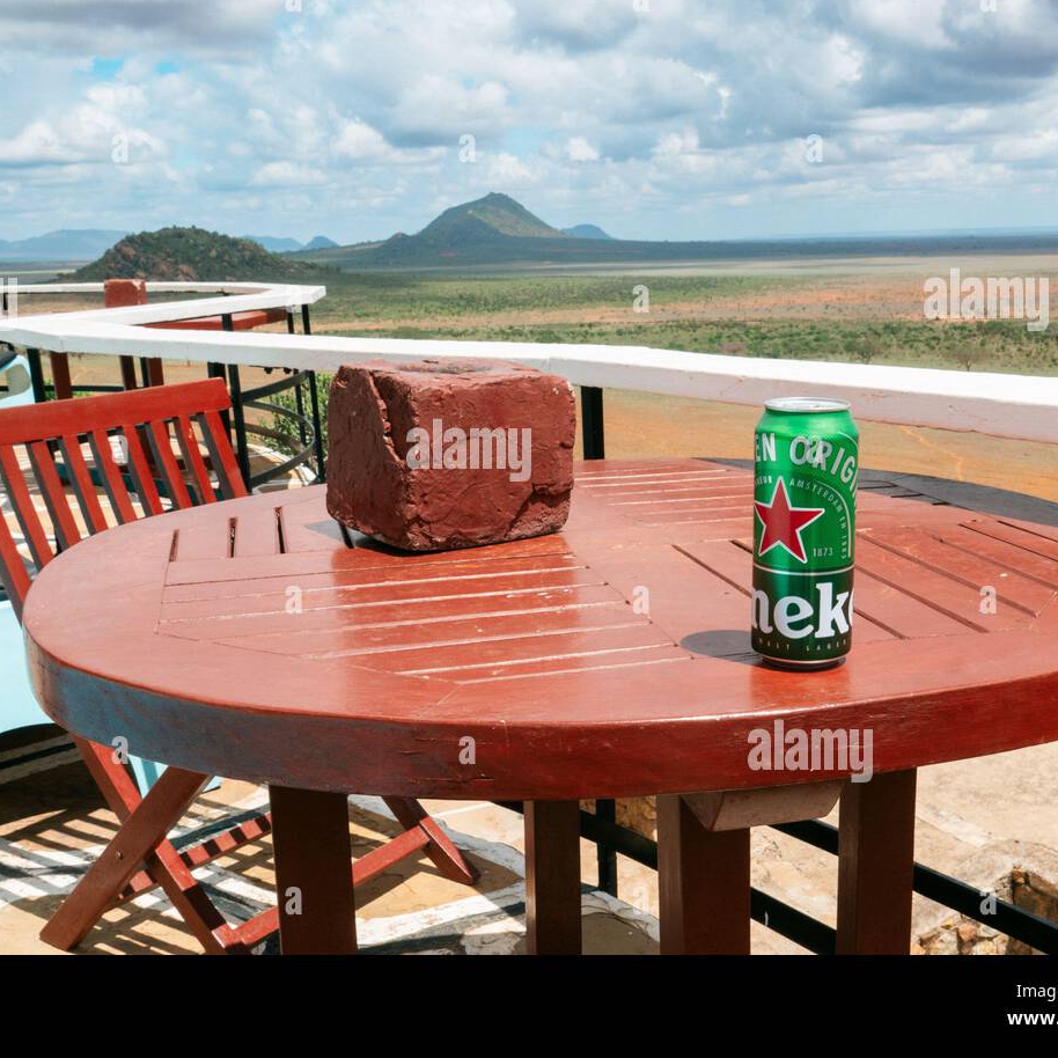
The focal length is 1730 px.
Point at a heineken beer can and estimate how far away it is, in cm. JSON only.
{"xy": [803, 533], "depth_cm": 103.2}
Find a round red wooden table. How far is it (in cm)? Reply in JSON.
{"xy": [603, 676], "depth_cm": 105.4}
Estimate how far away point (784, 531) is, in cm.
103.8
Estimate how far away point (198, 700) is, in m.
1.038
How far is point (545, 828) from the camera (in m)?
1.453
